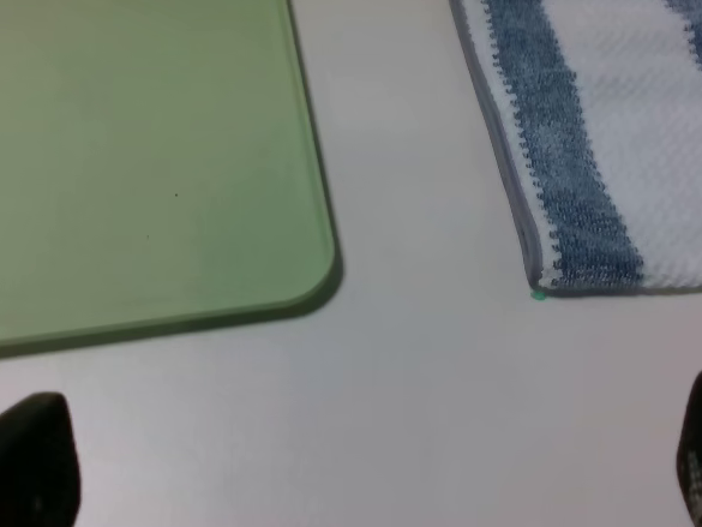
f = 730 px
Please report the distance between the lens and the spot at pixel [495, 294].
0.402 m

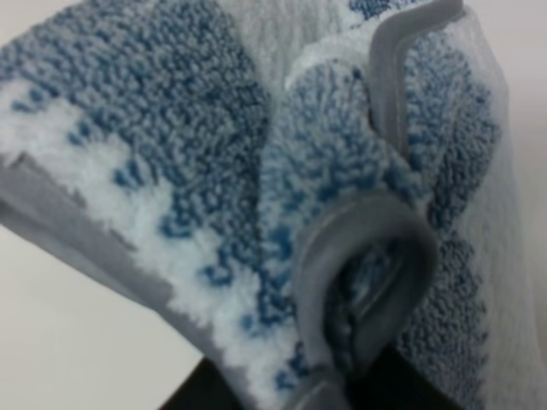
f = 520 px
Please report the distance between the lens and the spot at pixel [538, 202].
0.251 m

